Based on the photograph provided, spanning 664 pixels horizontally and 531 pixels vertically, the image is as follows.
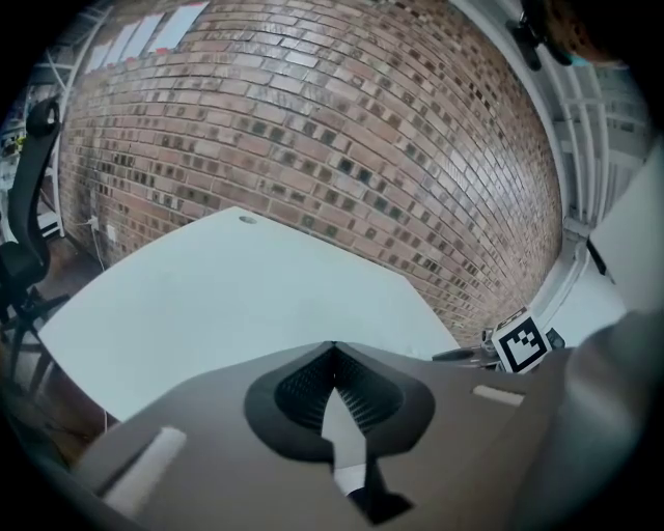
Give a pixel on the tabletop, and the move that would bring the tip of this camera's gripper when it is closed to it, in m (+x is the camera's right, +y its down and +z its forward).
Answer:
[240,301], offset (-0.139, 0.001, 0.094)

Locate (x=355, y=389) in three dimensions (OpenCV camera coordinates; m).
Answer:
(0.014, 0.071, 0.073)

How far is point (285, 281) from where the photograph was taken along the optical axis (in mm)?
297

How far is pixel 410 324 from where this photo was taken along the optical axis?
0.378m

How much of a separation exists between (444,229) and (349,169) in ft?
1.751

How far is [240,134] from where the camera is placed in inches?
15.56

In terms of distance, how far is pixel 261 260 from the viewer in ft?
1.031

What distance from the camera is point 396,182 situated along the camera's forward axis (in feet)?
1.750

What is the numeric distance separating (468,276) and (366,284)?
0.865 m

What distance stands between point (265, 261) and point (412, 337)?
381 mm

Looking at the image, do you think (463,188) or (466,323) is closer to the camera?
(463,188)

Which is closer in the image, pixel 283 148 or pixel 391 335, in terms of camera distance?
pixel 391 335

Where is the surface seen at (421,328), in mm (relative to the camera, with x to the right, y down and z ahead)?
(256, 181, 384)

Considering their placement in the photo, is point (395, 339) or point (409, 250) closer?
point (395, 339)

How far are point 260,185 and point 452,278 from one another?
109.9 cm

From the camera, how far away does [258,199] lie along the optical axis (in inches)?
20.20

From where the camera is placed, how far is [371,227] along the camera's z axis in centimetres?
61.3

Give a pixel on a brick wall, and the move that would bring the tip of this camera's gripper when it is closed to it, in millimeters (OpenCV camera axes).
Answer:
[343, 123], offset (37, -528, 312)

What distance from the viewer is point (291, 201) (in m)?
0.532
